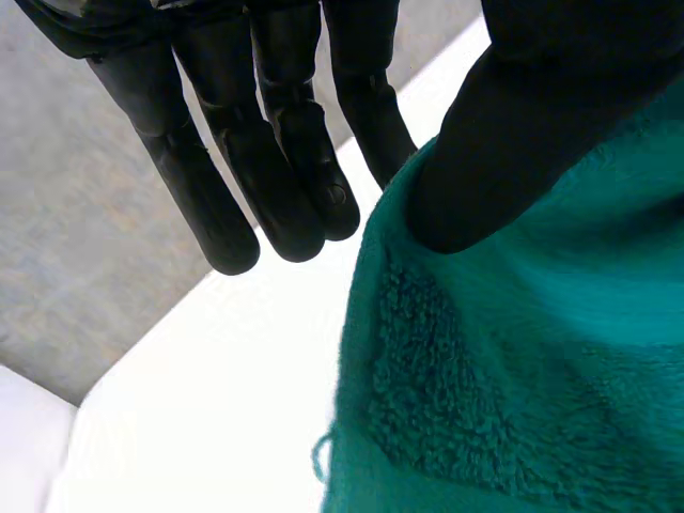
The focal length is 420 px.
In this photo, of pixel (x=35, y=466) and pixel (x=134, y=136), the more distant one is pixel (x=134, y=136).
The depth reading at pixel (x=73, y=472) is 47.8 cm.
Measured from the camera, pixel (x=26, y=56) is 51.4 cm away.
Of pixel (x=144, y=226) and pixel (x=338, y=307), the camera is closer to pixel (x=338, y=307).
